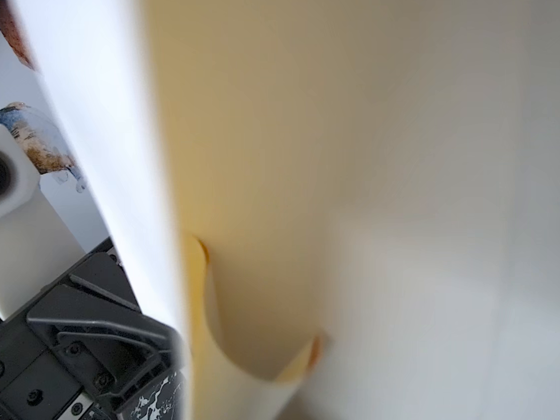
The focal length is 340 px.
Relative to the camera, the surface at (12, 87) sits at a depth of 20 inches.
In the depth comparison of the surface at (52, 241) and the surface at (33, 124), the closer one is the surface at (52, 241).
In this image, the depth of the surface at (100, 293) is roughly 6 inches.
The surface at (22, 95) has a depth from the camera of 20 inches.
